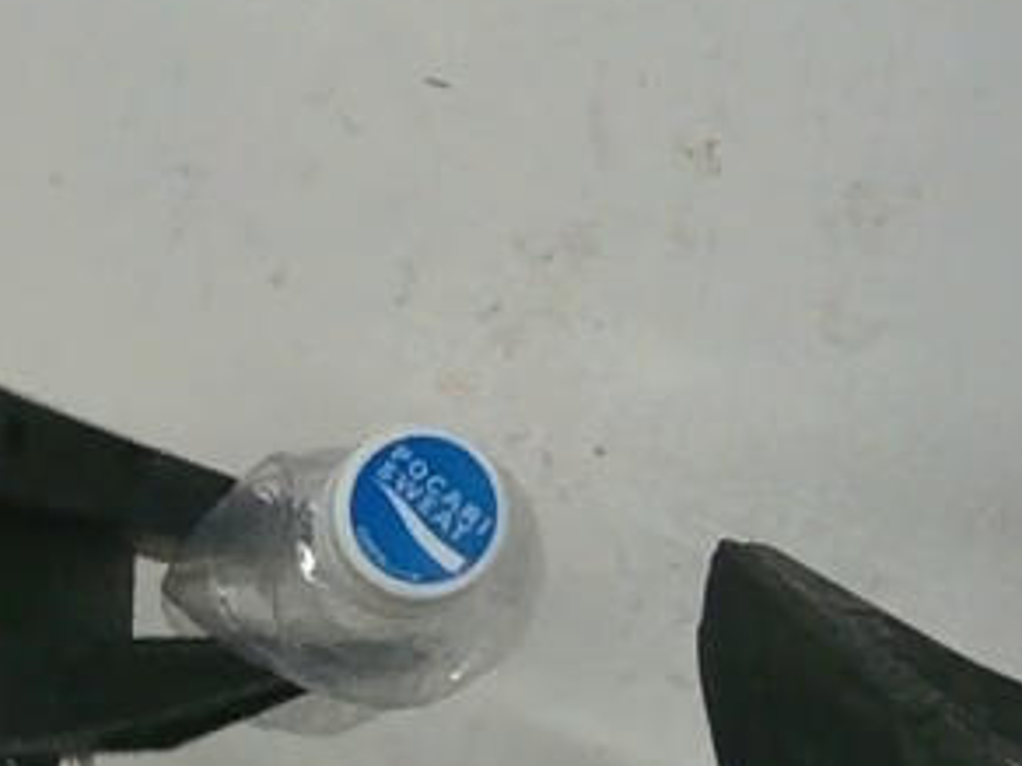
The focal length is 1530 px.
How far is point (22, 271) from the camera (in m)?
0.727
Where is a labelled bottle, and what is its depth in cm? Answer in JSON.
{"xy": [355, 568], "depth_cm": 24.5}
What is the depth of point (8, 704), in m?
0.282
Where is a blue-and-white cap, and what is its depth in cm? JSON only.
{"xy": [418, 498], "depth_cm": 24.5}
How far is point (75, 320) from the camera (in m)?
0.706
